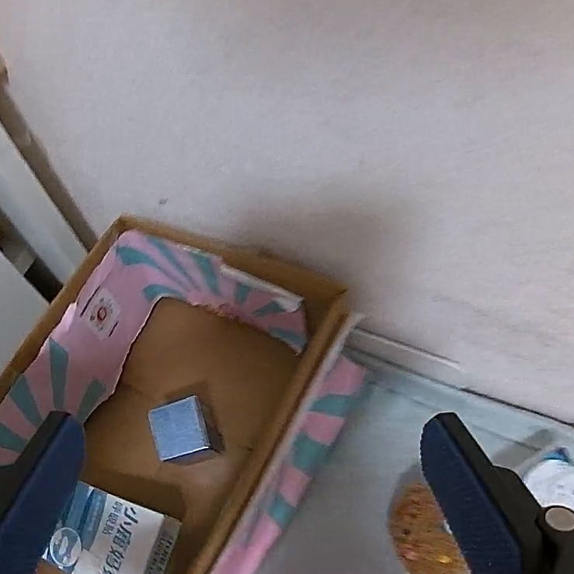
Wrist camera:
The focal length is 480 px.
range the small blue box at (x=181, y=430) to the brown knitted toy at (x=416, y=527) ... 158 mm
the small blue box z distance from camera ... 298 mm
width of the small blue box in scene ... 41 mm
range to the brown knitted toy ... 240 mm
